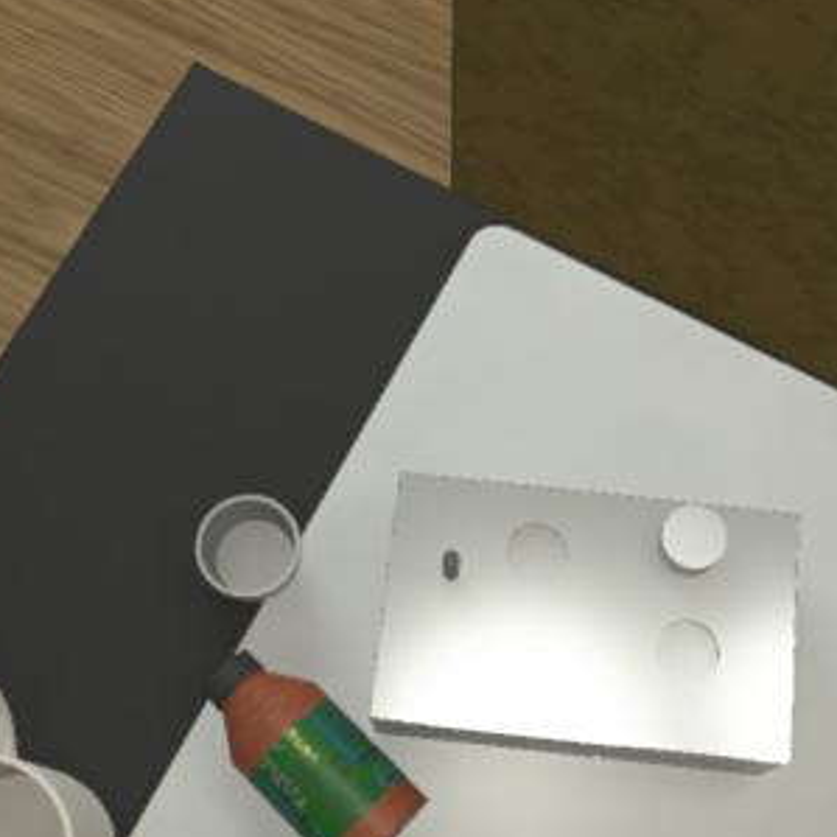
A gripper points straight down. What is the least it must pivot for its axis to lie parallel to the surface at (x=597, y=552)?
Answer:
Approx. 90 deg.
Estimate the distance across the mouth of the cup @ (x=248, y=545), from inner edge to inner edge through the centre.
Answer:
Approx. 4.6 centimeters.
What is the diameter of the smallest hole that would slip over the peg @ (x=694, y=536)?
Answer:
Approx. 2.9 centimeters.
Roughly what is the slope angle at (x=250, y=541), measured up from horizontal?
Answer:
Approx. 0 deg.
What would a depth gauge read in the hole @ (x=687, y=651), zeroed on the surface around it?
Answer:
Approx. 0.6 centimeters.
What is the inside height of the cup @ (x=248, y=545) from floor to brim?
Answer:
Approx. 3.3 centimeters.
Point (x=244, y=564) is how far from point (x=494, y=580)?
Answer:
Approx. 14.4 centimeters.
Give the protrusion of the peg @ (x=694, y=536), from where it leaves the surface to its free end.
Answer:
Approx. 2.0 centimeters.
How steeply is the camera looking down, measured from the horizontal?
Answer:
Approx. 74 deg.
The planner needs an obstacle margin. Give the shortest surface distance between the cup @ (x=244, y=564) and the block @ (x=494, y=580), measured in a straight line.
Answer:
Approx. 4.6 centimeters.
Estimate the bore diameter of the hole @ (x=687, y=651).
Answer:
Approx. 2.9 centimeters.
